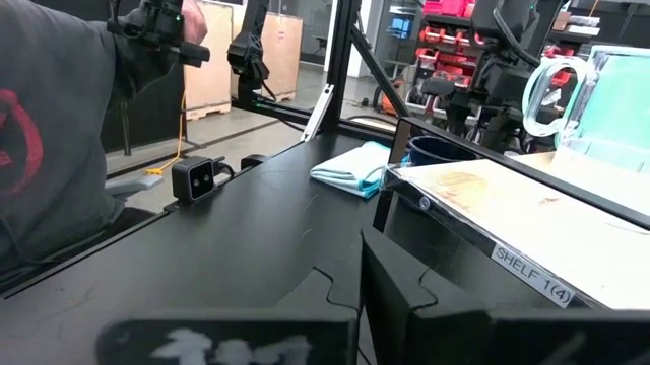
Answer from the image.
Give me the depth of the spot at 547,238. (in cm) 15.9 centimeters
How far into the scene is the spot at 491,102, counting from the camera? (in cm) 46.8 centimeters
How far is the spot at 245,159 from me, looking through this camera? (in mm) 560 millimeters
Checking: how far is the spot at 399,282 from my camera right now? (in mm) 65 millimeters
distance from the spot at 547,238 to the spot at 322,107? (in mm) 611 millimeters
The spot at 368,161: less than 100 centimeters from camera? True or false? True
